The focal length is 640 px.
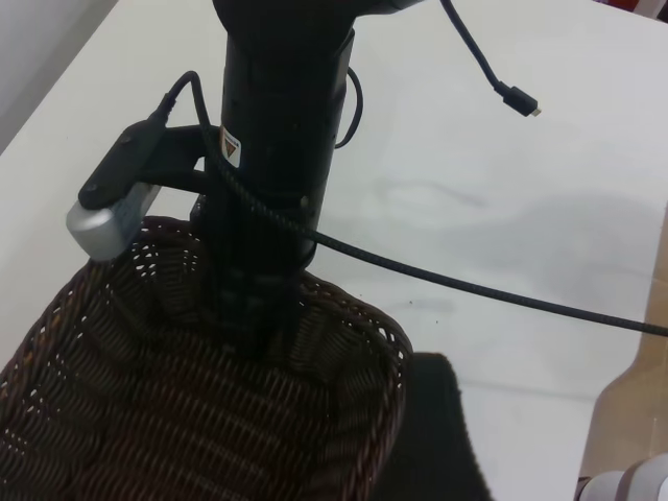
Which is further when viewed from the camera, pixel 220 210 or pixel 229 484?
pixel 229 484

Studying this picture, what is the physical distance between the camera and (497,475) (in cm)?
48.2

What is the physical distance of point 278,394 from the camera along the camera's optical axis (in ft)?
1.596

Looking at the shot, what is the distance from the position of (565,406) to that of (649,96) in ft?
1.127

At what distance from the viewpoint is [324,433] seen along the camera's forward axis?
1.558 ft

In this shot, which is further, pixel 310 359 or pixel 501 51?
pixel 501 51

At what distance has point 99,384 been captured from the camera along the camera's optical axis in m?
0.460

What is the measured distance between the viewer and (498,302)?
54.5 cm

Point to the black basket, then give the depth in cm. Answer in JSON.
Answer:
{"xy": [157, 418], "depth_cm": 47.4}

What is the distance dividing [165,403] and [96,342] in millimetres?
69

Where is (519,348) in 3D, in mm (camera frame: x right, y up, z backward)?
(146, -74, -527)

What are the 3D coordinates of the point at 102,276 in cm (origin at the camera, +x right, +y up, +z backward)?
(-16.5, -1.3, -44.6)

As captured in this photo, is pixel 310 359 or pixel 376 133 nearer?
pixel 310 359

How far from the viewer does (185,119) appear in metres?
0.612

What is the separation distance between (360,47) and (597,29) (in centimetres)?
25.5

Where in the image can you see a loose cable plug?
[519, 99]

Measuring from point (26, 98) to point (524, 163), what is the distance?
1.615ft

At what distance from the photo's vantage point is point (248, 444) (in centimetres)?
47.1

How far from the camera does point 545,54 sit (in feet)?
2.200
